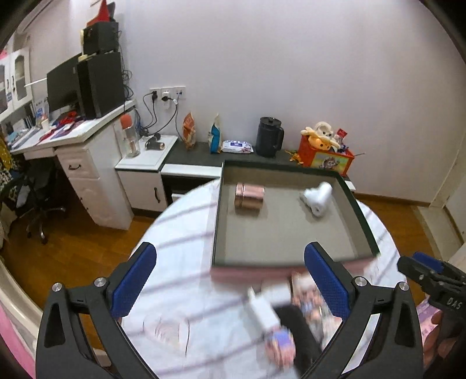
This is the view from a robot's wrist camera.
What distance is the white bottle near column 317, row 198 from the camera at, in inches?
about 13.0 inches
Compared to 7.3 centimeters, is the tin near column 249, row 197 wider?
no
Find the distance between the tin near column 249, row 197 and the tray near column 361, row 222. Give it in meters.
about 0.233 meters
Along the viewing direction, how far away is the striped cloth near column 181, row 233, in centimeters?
about 30.1 centimeters
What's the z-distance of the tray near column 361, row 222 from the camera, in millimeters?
about 277 millimeters
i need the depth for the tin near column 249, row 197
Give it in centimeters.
about 32.6 centimeters
